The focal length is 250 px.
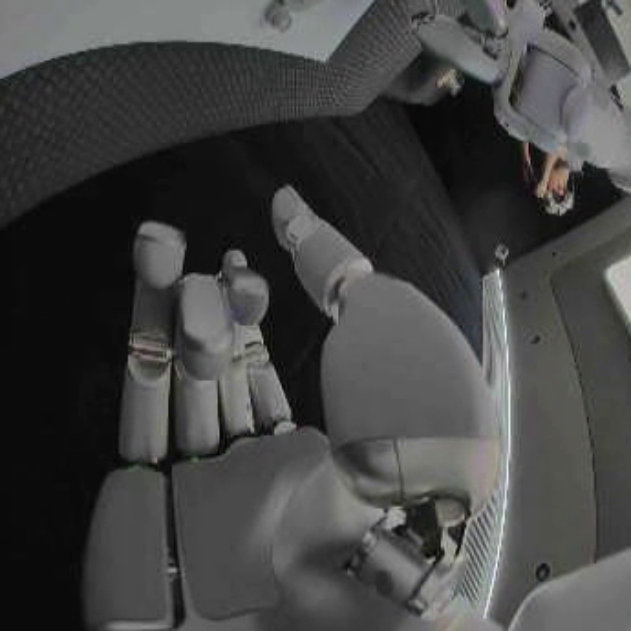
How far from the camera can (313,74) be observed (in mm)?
317

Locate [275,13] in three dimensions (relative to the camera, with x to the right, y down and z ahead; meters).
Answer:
(-0.031, -0.213, 0.149)

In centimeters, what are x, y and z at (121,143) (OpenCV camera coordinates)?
(-18.4, -12.8, 16.4)

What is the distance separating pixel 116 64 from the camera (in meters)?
0.100

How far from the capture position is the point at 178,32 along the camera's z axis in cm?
11.5

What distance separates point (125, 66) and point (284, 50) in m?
0.186

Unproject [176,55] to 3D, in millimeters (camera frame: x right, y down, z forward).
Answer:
(-112, -170, 135)

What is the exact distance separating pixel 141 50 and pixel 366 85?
0.571 m

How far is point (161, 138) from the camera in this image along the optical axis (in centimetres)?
20.7

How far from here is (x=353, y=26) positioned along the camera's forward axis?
255 mm

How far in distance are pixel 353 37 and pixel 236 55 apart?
21.9 centimetres

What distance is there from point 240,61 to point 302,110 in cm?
25.0

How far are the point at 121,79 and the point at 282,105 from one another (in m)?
0.284

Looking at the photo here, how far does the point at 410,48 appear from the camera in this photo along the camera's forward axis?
1.445ft

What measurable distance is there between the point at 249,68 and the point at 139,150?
0.143 m

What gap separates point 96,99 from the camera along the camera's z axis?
10.7 cm

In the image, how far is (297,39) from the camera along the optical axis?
0.702 ft

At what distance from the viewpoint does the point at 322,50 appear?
0.265 meters
